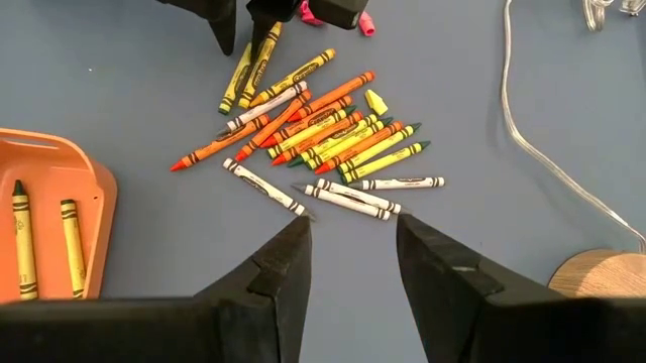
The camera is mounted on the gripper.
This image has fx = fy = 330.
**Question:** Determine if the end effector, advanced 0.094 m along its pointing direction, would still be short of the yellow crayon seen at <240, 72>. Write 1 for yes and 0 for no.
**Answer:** 1

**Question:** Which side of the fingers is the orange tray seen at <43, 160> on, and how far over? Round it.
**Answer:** 0.22 m left

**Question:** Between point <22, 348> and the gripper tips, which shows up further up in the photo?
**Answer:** The gripper tips

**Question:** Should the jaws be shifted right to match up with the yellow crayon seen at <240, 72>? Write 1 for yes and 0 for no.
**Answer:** 0

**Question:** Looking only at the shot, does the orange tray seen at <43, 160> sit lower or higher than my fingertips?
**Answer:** Higher

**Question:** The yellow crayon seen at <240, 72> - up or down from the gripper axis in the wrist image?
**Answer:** Up

